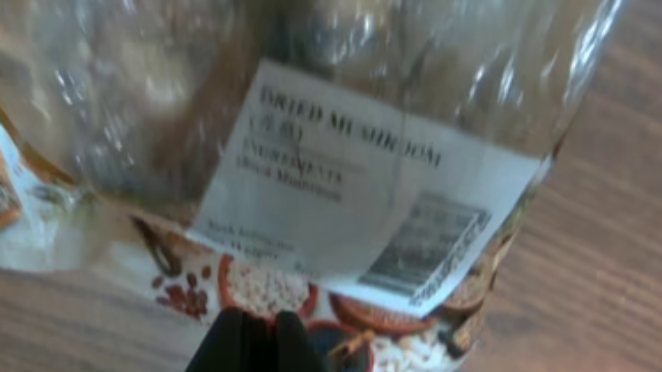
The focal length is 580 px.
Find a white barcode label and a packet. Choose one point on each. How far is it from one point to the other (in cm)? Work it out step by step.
White barcode label: at (360, 197), depth ≈ 9.2 cm
Packet: at (195, 69), depth ≈ 8.8 cm
Offset in the image plane ≈ 3.3 cm
Depth offset = 9.2 − 8.8 = 0.4 cm
Total distance = √(offset in the image plane² + depth offset²) = √(3.3² + 0.4²) = 3.3 cm
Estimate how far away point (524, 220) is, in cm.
12.9
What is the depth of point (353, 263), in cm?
9.9
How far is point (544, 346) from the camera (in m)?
0.137
